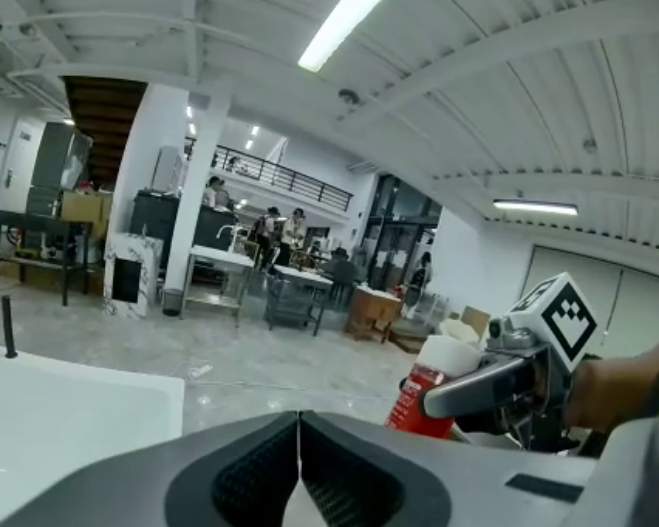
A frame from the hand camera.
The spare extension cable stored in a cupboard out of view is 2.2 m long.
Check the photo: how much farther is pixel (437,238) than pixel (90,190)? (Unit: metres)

3.68 m

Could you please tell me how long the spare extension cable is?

2.2 m

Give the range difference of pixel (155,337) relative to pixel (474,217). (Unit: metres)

-3.00 m

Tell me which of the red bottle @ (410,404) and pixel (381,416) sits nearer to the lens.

the red bottle @ (410,404)

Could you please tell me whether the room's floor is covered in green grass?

No, the floor is a smooth, pale grey surface.

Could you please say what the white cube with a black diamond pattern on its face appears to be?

It appears to be a cube carrying a printed visual marker.

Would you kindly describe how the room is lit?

Brightly, with ceiling strip lights

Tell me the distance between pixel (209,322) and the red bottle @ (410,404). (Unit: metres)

2.64 m

